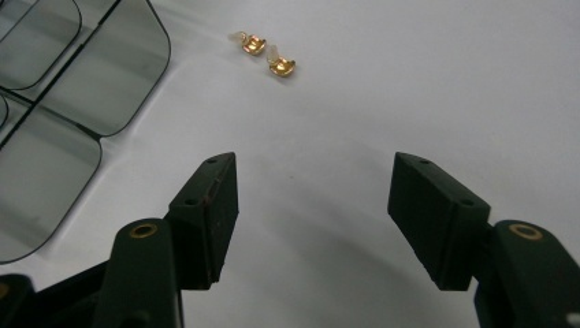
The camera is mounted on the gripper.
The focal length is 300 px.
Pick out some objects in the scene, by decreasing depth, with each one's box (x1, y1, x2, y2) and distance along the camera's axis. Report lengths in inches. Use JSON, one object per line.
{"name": "clear divided tray", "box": [0, 0, 171, 264], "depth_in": 6.2}
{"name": "gold earring", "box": [228, 31, 267, 56], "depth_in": 6.1}
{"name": "gold earring", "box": [267, 45, 295, 77], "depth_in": 5.9}

